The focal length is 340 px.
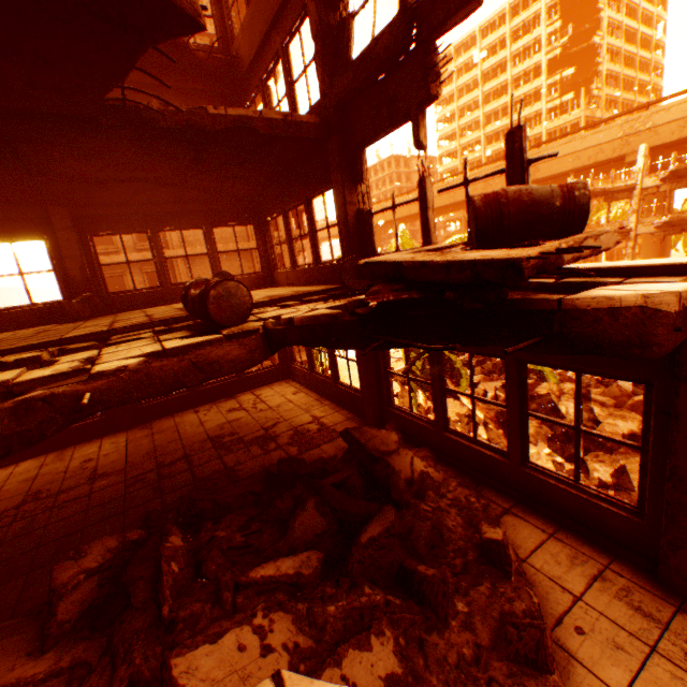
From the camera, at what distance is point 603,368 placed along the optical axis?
3.49 metres

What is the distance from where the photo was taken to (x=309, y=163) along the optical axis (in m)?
7.09

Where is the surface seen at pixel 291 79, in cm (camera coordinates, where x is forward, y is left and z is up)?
(731, 111, 561)

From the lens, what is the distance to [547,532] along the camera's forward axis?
4.09m

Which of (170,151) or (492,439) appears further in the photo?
(492,439)

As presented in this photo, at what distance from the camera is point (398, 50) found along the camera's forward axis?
14.8 ft

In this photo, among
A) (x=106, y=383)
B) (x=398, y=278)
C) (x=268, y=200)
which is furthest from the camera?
(x=268, y=200)

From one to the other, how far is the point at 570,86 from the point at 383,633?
7094 centimetres

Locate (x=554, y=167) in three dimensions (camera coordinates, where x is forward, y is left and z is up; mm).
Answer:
(35906, -22049, 18346)

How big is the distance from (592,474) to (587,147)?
33.7m

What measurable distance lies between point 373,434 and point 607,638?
3487mm

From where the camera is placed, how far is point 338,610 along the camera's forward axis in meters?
2.88

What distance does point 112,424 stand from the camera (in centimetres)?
907

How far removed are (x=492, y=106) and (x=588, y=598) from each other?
224ft

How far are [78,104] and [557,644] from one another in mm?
7357

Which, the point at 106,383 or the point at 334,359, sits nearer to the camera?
the point at 106,383

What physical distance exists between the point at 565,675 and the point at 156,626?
3.31 meters

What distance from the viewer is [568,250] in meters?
2.14

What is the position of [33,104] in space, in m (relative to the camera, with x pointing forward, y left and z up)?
(3.87, 3.49, 2.69)

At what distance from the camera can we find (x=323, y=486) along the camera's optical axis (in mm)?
4086

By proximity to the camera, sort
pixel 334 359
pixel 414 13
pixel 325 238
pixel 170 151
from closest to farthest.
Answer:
1. pixel 414 13
2. pixel 170 151
3. pixel 334 359
4. pixel 325 238

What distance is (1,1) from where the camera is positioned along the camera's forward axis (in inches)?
99.3
